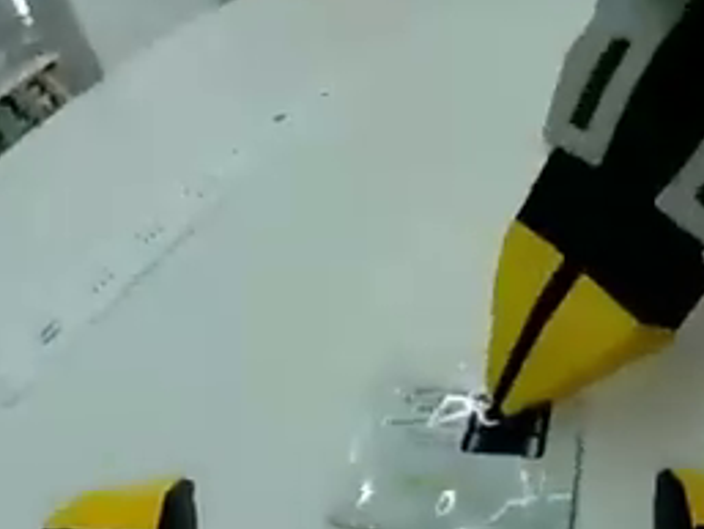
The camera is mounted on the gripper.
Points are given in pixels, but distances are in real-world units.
How distant is point (154, 4) from point (256, 67)? -> Just about 86 in.
Which one is farther, camera-wise: point (168, 461) or point (31, 228)? -> Looks like point (31, 228).
Which is nearer to the camera, would you say: point (56, 61) or point (154, 4)? -> Should be point (56, 61).
I'd like the distance from the camera to point (256, 67). -> Maybe 21 in.
Camera distance of point (141, 453)? -> Maybe 8 in.
How far off is point (390, 343) from whoever took this picture? -> 8 in, roughly.
